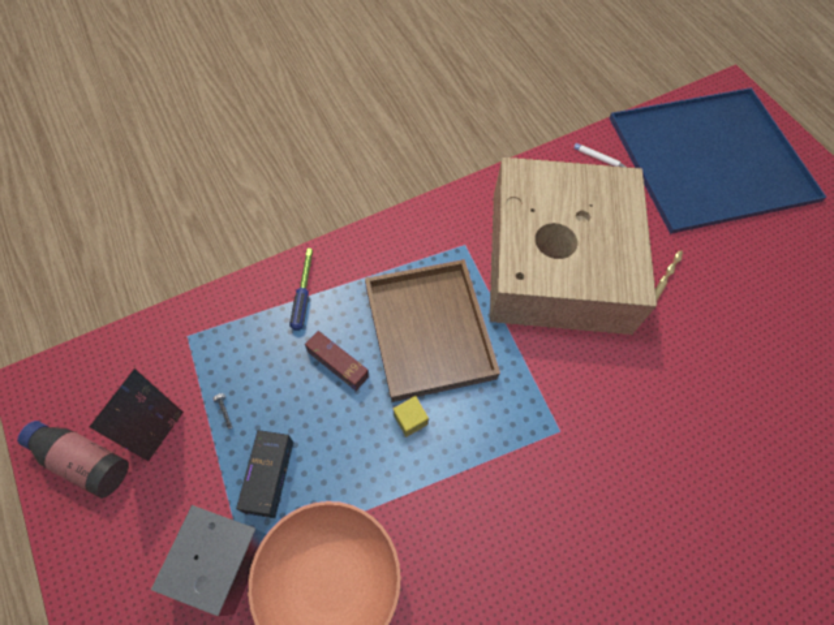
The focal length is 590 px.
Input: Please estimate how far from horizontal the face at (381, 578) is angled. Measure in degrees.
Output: About 46 degrees
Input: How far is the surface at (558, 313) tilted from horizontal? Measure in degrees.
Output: About 90 degrees
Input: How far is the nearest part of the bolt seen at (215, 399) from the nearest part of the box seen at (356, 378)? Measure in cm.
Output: About 10.6 cm
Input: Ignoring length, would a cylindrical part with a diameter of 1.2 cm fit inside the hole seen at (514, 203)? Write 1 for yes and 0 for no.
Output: 1
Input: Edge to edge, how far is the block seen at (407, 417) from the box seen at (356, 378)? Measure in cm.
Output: About 5.2 cm
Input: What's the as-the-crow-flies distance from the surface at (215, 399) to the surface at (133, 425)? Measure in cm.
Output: About 9.8 cm
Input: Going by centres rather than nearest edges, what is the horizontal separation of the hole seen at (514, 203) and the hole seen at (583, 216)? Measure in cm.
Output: About 8.6 cm
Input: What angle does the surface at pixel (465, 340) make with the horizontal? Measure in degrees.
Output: About 0 degrees
